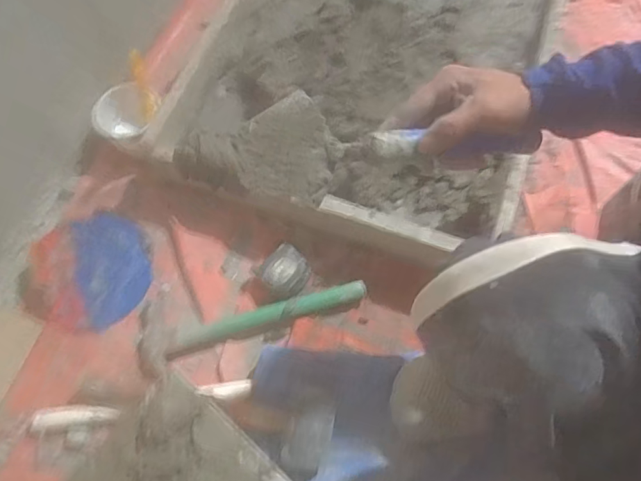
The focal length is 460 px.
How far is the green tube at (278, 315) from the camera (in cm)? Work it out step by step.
Endpoints: (167, 347), (367, 291)
Actual span ≈ 29.3 cm
Span in pixels = √((367 - 167)² + (347 - 291)²) = 208 px
Depth = focal length · actual span / span in pixels = 460 · 29.3 / 208 = 64.8 cm
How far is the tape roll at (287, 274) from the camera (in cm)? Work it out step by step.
Endpoints: (268, 291), (304, 256)
Actual span ≈ 7.3 cm
Span in pixels = √((304 - 268)² + (291 - 256)²) = 50 px
Depth = focal length · actual span / span in pixels = 460 · 7.3 / 50 = 67.2 cm
